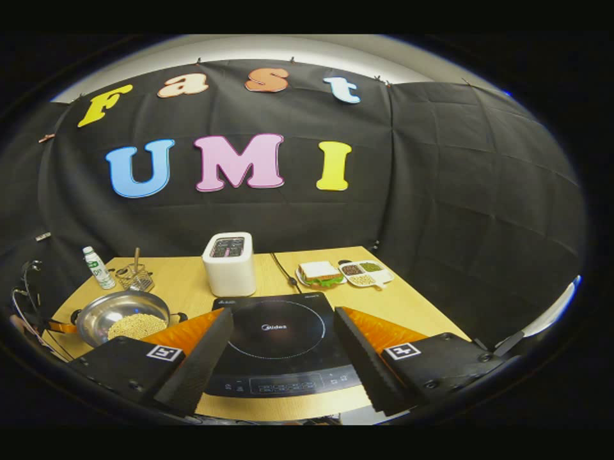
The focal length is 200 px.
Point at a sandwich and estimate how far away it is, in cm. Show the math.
Location: (320, 273)
Opposite edges: (300, 274), (342, 274)
Size in pixels = 342 − 300 = 42 px
Physical size ≈ 12.0 cm
Distance from the camera = focal length × physical size ÷ size in pixels = 200 × 12.0 ÷ 42 = 57.1 cm
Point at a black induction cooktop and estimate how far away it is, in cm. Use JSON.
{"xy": [283, 360], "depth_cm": 27.3}
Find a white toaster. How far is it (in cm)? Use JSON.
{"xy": [228, 251], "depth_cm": 49.6}
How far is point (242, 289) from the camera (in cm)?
48.6
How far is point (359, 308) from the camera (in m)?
0.436
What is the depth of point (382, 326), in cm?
10.0
